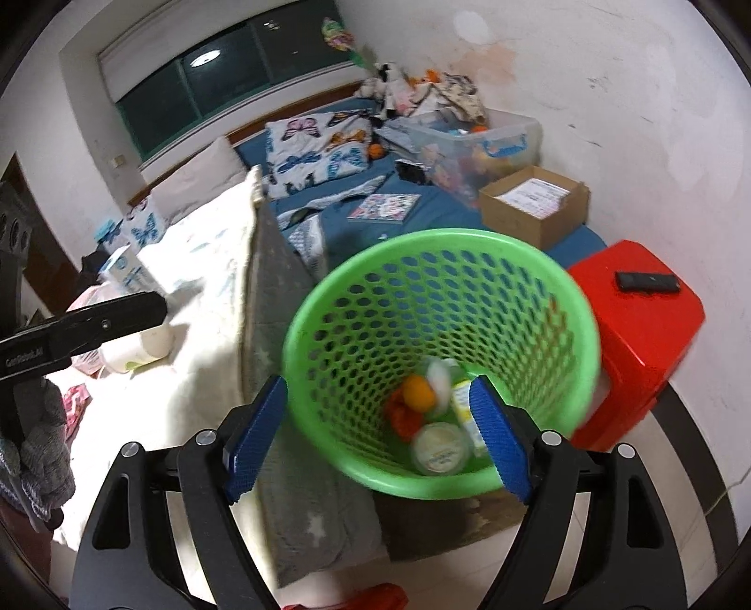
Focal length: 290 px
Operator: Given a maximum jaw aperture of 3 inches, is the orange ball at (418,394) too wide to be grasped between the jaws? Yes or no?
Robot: no
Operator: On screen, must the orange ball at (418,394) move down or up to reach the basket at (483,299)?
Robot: up
